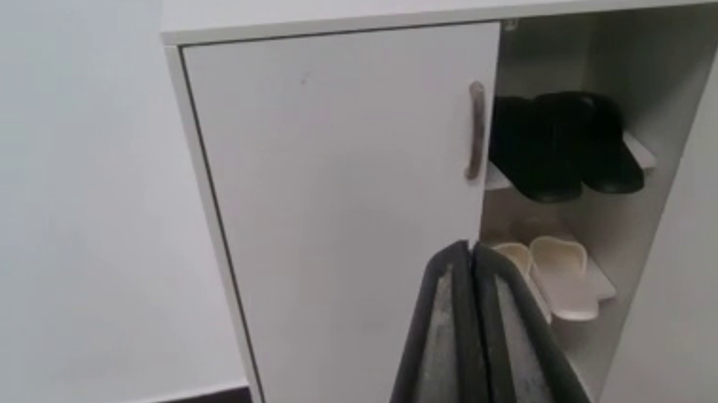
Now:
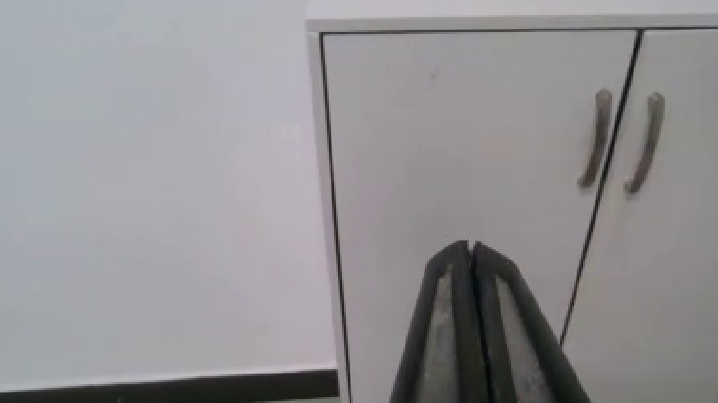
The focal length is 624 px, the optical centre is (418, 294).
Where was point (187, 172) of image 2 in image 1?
[69, 198]
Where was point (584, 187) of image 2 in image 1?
[470, 179]
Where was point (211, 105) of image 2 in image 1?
[87, 126]
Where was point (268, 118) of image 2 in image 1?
[151, 136]
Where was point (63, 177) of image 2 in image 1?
out of view
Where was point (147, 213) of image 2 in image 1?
[31, 246]
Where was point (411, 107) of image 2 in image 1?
[284, 113]
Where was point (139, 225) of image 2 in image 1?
[24, 259]
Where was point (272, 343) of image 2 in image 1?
[186, 366]
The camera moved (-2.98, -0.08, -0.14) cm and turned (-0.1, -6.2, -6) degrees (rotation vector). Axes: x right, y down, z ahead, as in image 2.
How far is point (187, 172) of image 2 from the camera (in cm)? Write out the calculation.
Same point in image 1: (69, 198)
Lens distortion: small
Corrected for the turn = (69, 198) rotated by (0.1, 6.2, 6) degrees = (164, 171)
Disparity in x = 164 - 187 = -23 px
Pixels from centre = 164 - 418 = -254 px
Depth = (focal length * move right - pixels from centre * move ahead) / disparity = (624 * (-2.98) - (-254) * (-0.14)) / (-23) = (-1859.52 - 35.56) / (-23) = -1895.08 / (-23) = 82.4 cm
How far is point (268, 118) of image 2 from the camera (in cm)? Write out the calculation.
Same point in image 1: (151, 136)
Lens distortion: small
Corrected for the turn = (151, 136) rotated by (0.1, 6.2, 6) degrees = (244, 118)
Disparity in x = 244 - 268 = -24 px
Pixels from centre = 244 - 418 = -174 px
Depth = (focal length * move right - pixels from centre * move ahead) / disparity = (624 * (-2.98) - (-174) * (-0.14)) / (-24) = (-1859.52 - 24.36) / (-24) = -1883.88 / (-24) = 78.5 cm
